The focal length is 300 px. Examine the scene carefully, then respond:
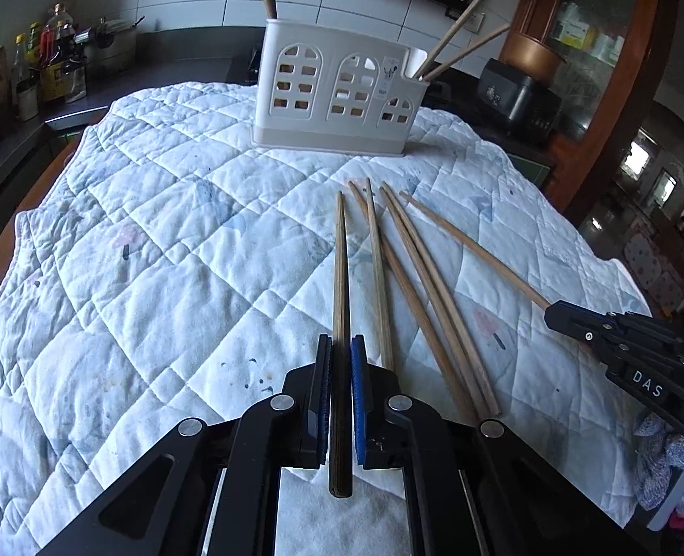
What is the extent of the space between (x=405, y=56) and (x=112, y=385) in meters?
0.366

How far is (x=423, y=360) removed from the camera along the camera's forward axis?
170 mm

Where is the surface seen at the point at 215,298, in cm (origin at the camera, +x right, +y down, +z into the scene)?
(-7.4, 1.2, 16.5)

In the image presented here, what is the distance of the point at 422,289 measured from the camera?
8.14 inches

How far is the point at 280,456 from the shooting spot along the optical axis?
0.207 feet

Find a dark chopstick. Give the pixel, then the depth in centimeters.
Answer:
[340,294], 16.0 centimeters

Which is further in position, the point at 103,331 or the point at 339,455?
the point at 103,331

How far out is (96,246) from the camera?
0.164m

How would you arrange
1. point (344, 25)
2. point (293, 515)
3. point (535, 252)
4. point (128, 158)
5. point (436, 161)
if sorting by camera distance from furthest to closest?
point (344, 25), point (436, 161), point (535, 252), point (128, 158), point (293, 515)

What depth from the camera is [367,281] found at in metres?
0.199

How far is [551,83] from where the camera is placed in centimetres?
68.3

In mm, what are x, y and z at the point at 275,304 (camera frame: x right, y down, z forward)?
(-39, 16, 173)

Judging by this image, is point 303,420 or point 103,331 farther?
point 103,331

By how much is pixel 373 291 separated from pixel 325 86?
21.3cm

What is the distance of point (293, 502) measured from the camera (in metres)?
0.104

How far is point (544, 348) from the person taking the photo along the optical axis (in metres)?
0.196

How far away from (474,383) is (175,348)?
17.2 centimetres

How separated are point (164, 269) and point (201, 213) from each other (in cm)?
6.0
